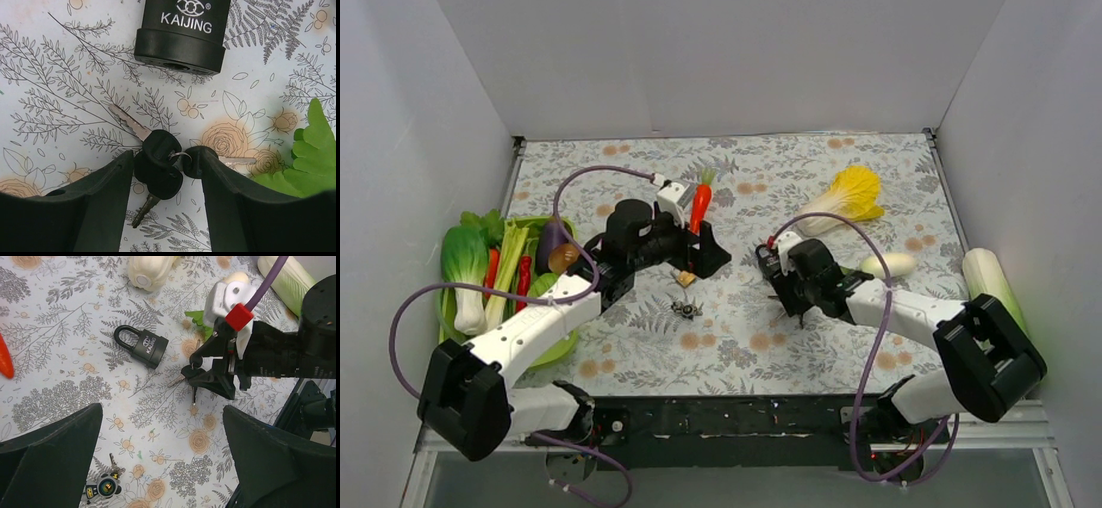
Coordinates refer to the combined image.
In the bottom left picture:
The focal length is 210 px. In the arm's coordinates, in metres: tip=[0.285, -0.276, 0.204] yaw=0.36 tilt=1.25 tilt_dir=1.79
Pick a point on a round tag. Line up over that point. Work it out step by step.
Round tag: pixel (105, 487)
Spot straight below the gripper: (114, 433)
Error right in the image ≈ -0.009 m
Error up in the image ≈ -0.072 m
Image right, in the arm's axes = (cos(yaw), sin(yaw)) = (cos(0.36), sin(0.36)) = (0.936, 0.352)
Image up, in the arm's axes = (-sin(yaw), cos(yaw)) = (-0.352, 0.936)
Move = error right × image right + error up × image up = -0.009 × (0.936, 0.352) + (-0.072) × (-0.352, 0.936) = (0.017, -0.071) m
New position = tip + move = (0.285, -0.276) + (0.017, -0.071) = (0.302, -0.347) m
Distance to move = √(0.017² + (-0.071)²) = 0.073 m
Lined up to begin with (within 0.02 m)? 0.073 ≥ 0.02, so no
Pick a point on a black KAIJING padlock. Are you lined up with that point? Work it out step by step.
Black KAIJING padlock: pixel (142, 347)
Spot straight below the gripper: (114, 433)
Error right in the image ≈ 0.027 m
Error up in the image ≈ 0.134 m
Image right, in the arm's axes = (cos(yaw), sin(yaw)) = (cos(0.36), sin(0.36)) = (0.936, 0.352)
Image up, in the arm's axes = (-sin(yaw), cos(yaw)) = (-0.352, 0.936)
Move = error right × image right + error up × image up = 0.027 × (0.936, 0.352) + 0.134 × (-0.352, 0.936) = (-0.022, 0.135) m
New position = tip + move = (0.285, -0.276) + (-0.022, 0.135) = (0.263, -0.141) m
Distance to move = √((-0.022)² + 0.135²) = 0.137 m
Lined up (within 0.02 m)? 0.137 ≥ 0.02, so no
